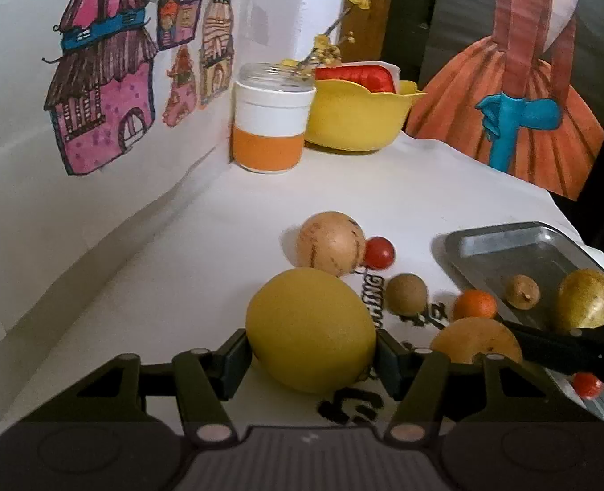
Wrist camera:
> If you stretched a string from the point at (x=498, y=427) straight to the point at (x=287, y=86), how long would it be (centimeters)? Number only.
31.9
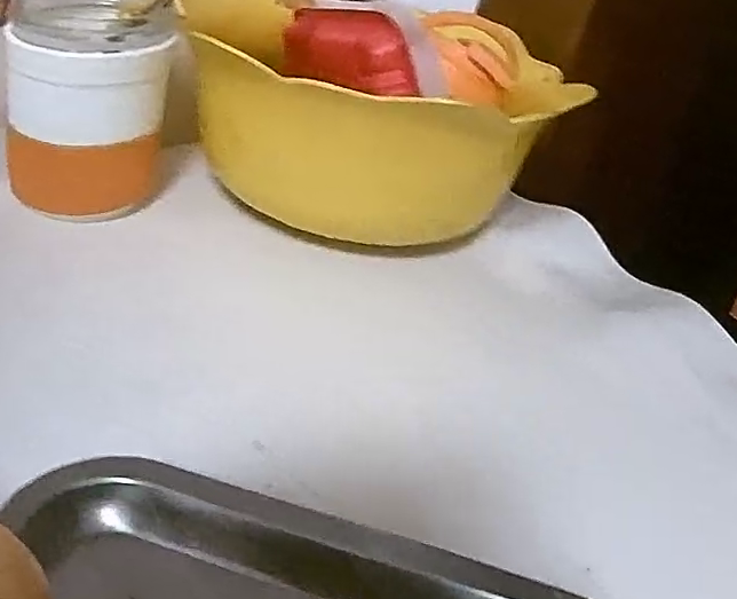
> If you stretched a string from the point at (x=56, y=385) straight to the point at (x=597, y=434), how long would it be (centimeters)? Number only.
22.3
